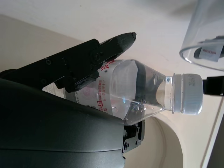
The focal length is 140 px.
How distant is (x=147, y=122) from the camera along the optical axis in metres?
0.829

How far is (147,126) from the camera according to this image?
833 millimetres

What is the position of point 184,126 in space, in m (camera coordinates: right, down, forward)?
(0.377, 0.228, 0.738)

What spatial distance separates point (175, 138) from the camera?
2.428 feet

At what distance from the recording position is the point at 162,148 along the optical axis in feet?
2.856

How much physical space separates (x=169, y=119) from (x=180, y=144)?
5.88 inches

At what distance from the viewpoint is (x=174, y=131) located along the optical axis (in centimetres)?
72.5

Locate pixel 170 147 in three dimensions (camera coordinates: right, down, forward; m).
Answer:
(0.327, 0.368, 0.800)

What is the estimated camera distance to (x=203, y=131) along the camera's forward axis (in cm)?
75.4

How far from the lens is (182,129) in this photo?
739mm

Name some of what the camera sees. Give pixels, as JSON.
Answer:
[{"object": "white cap", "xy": [191, 94]}]

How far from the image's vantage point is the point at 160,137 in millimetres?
855
